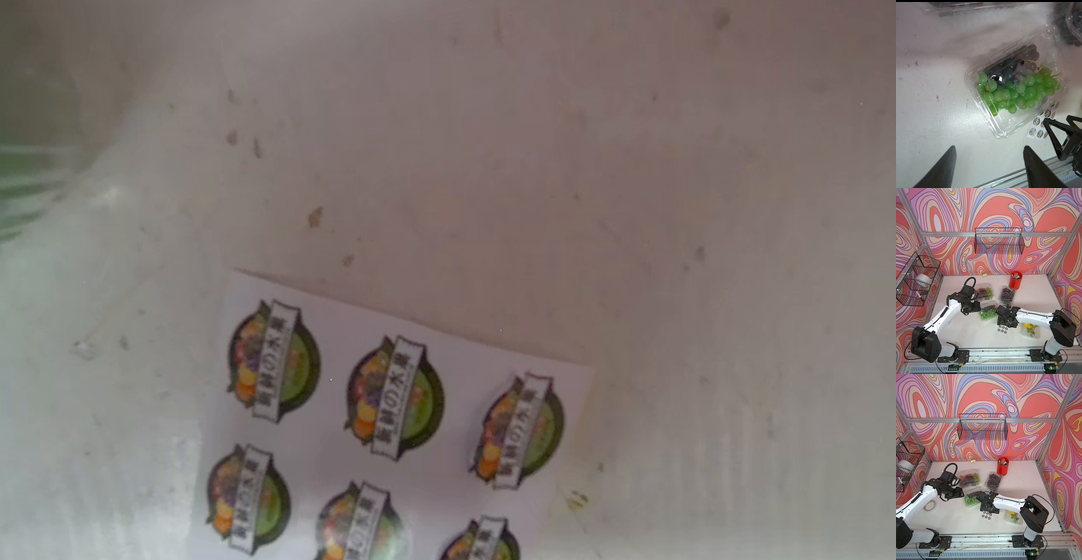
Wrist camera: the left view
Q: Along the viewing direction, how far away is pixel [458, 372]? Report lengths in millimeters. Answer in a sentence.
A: Along the camera's viewing axis, pixel [458, 372] is 116 mm out.
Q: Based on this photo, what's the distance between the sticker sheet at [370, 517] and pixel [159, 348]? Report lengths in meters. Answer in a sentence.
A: Taking depth into account, the sticker sheet at [370, 517] and pixel [159, 348] are 0.056 m apart.
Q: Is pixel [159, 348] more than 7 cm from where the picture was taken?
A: yep
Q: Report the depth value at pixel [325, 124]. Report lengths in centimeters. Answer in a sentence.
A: The estimated depth of pixel [325, 124] from the camera is 10.6 cm.
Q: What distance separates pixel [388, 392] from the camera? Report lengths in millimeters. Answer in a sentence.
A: The distance from the camera to pixel [388, 392] is 116 mm.
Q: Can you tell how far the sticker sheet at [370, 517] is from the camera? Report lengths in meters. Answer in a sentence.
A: The sticker sheet at [370, 517] appears at a camera distance of 0.121 m.
